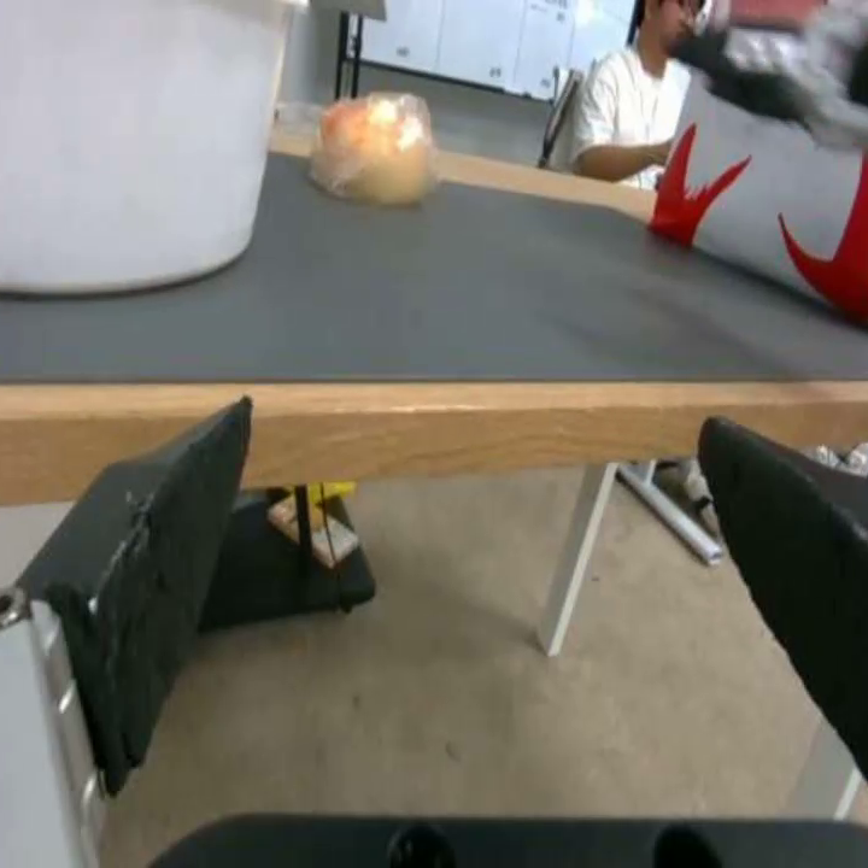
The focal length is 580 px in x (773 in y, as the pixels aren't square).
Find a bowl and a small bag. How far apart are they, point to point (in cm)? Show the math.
Bowl: pixel (53, 132), depth ≈ 18.8 cm
Small bag: pixel (376, 150), depth ≈ 43.9 cm
Difference in the image plane ≈ 12.2 cm
Depth difference = 43.9 - 18.8 = 25.1 cm
Straight-line distance = √(difference in the image plane² + depth difference²) = √(12.2² + 25.1²) = 27.9 cm
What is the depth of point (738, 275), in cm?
53.7
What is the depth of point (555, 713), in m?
1.21
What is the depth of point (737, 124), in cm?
52.6
